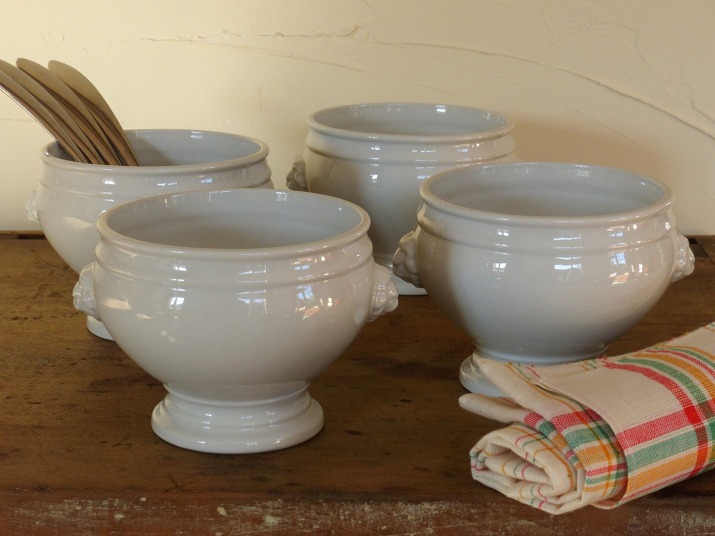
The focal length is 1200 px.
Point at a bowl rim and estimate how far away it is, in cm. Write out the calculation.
Position in the image: (234, 252)
Edge pixels: (98, 231), (367, 231)
Size in pixels = 367 - 98 = 269 px
Physical size ≈ 12.3 cm
Distance from the camera = focal length * physical size / size in pixels = 1200 * 12.3 / 269 = 54.9 cm
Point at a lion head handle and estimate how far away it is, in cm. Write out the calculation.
Position in the image: (407, 259)
Edge pixels: (407, 281), (408, 232)
Size in pixels = sqrt((408 - 407)^2 + (281 - 232)^2) = 49 px
Physical size ≈ 2.7 cm
Distance from the camera = focal length * physical size / size in pixels = 1200 * 2.7 / 49 = 66.1 cm
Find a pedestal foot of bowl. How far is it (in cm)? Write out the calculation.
Position in the image: (237, 422)
Edge pixels: (152, 424), (322, 422)
Size in pixels = sqrt((322 - 152)^2 + (424 - 422)^2) = 170 px
Physical size ≈ 8.5 cm
Distance from the camera = focal length * physical size / size in pixels = 1200 * 8.5 / 170 = 60.0 cm
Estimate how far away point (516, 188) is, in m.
0.710
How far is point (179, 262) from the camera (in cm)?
54.2
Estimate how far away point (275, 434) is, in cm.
59.4
